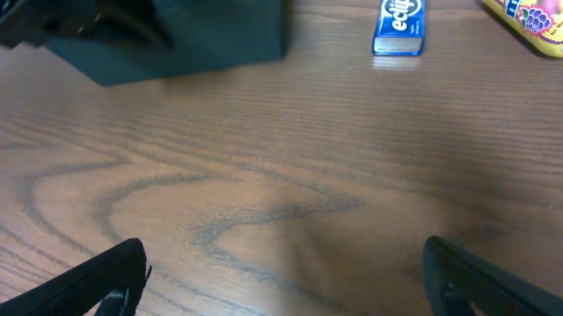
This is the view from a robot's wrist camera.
Aligning with the yellow candy bag at (532, 16). Lateral correction? Vertical correction?
Right: 17.9cm, then up: 7.9cm
my fingertips and the small blue packet at (399, 30): how far apart?
21.0cm
Robot self-check: advance 22cm in gripper direction; still short of the yellow candy bag at (532, 16)? (yes/no)
No
